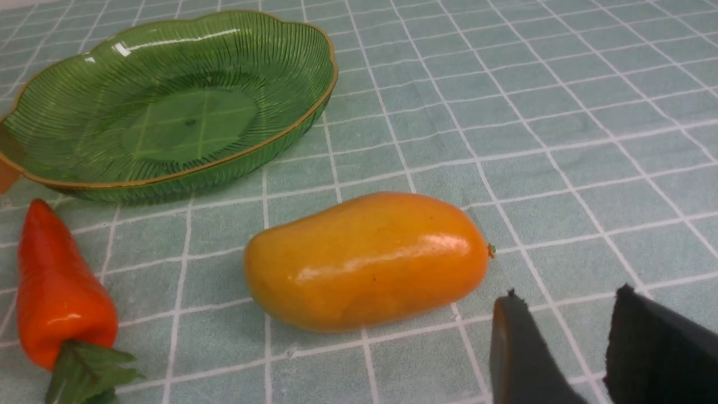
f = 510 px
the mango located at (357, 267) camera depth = 8.9 in
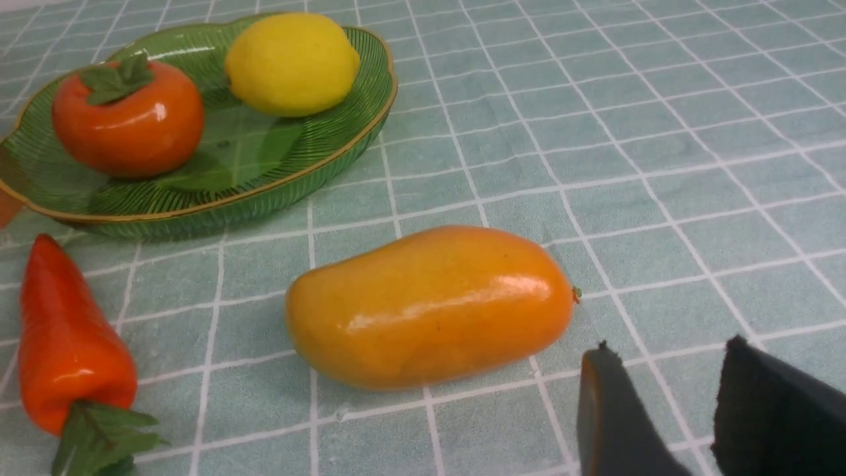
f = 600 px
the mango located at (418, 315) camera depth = 8.9 in
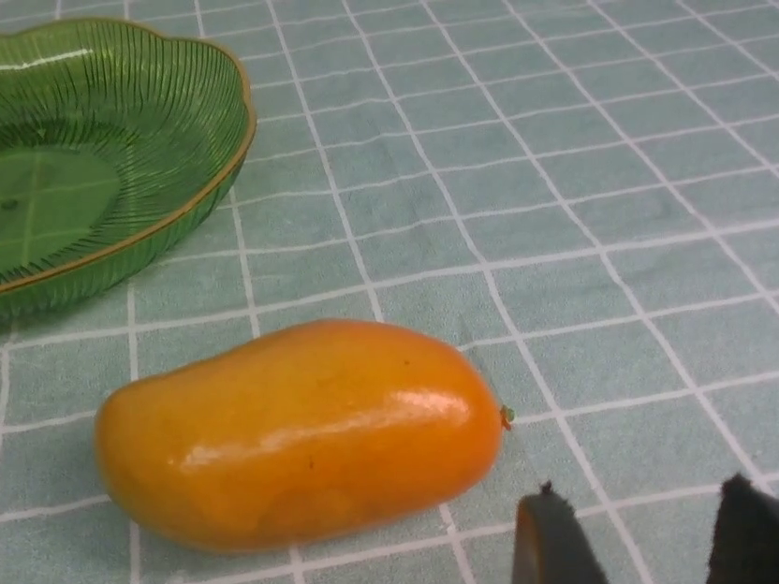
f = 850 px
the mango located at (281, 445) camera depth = 8.9 in
